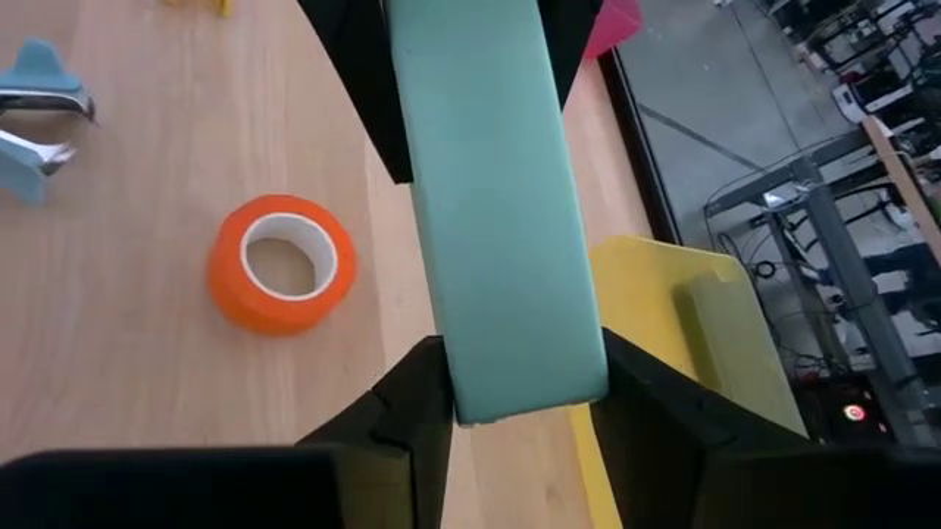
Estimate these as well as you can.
Input: How much jaw opening does the orange tape require? Tell me briefly.
Output: Best guess: 5.8cm.
Input: What is the distance between the camera and the orange tape? Tell me briefly.
Output: About 22.0cm.
